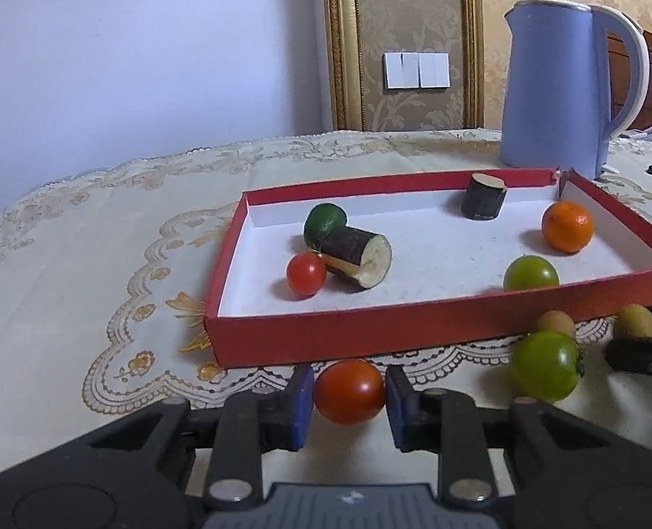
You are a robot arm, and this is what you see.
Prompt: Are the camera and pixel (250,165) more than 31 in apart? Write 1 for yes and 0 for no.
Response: 0

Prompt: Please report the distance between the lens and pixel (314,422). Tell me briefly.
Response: About 7.0 in.

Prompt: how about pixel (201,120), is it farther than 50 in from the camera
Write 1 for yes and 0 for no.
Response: 0

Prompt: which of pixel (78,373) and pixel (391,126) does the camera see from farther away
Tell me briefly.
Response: Looks like pixel (391,126).

